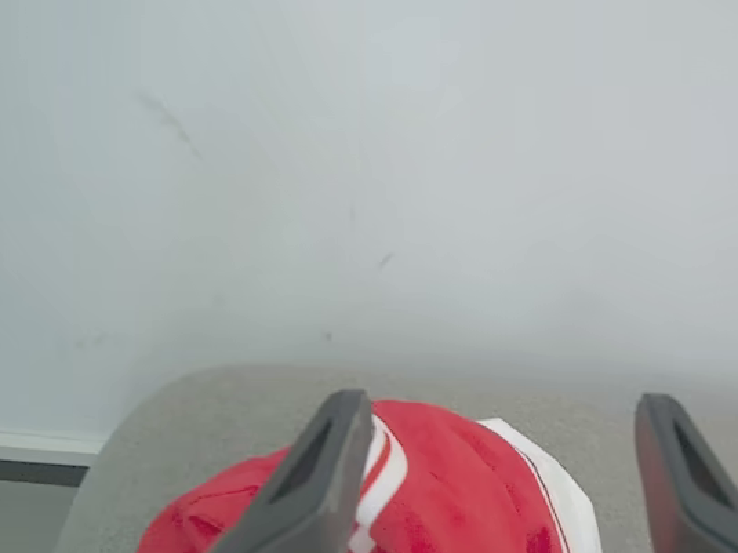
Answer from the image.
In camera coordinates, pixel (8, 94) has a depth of 18.6 in.
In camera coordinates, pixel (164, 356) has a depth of 23.2 in.
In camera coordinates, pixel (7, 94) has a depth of 18.6 in.
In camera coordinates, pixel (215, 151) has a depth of 18.8 in.
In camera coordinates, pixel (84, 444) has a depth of 26.2 in.
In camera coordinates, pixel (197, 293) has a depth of 21.5 in.
